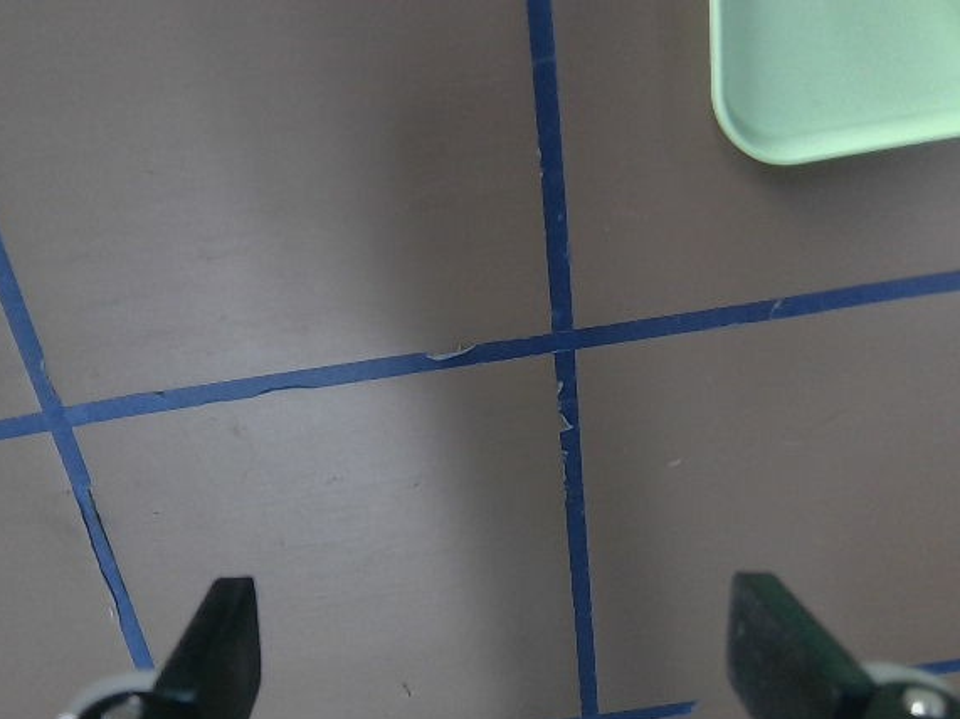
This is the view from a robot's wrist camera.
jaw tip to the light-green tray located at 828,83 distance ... 28 cm
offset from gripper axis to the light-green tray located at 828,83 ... right: 15 cm, then up: 13 cm
